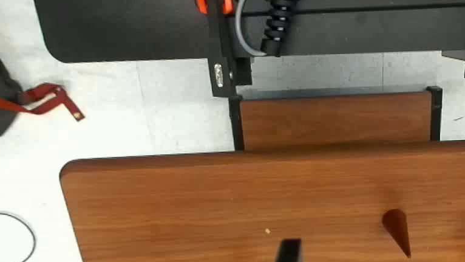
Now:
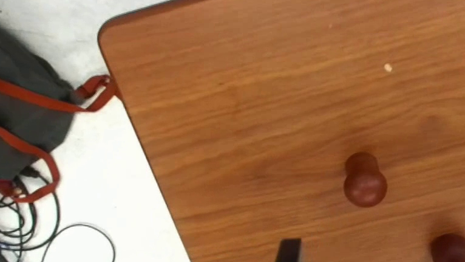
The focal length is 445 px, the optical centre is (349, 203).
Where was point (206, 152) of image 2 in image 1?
[128, 261]
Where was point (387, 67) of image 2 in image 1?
[267, 230]
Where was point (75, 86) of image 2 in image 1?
[25, 88]
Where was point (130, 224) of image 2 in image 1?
[55, 221]
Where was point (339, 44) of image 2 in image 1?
[235, 211]
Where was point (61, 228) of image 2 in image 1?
out of view
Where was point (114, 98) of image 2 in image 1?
[61, 107]
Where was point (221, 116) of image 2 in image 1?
[143, 241]
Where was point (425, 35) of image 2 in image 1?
[295, 216]
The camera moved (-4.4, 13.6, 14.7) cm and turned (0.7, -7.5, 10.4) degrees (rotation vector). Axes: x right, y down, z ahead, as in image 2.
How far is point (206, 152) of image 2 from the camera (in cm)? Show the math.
Same point in image 1: (128, 261)
Lens distortion: small
Corrected for the turn = (128, 261) rotated by (-0.7, 7.5, -10.4) degrees = (209, 295)
Shift in y = 295 - 152 = 143 px
Pixels from centre = 295 - 203 = 92 px
Depth = (focal length * move down - pixels from centre * move ahead) / shift = (445 * 13.6 - 92 * 14.7) / 143 = (6052 - 1352.4) / 143 = 4699.6 / 143 = 32.9 cm
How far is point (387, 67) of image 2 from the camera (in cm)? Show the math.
Same point in image 1: (267, 230)
Lens distortion: small
Corrected for the turn = (267, 230) rotated by (-0.7, 7.5, -10.4) degrees = (332, 244)
Shift in y = 244 - 67 = 177 px
Pixels from centre = 244 - 203 = 41 px
Depth = (focal length * move down - pixels from centre * move ahead) / shift = (445 * 13.6 - 41 * 14.7) / 177 = (6052 - 602.7) / 177 = 5449.3 / 177 = 30.8 cm
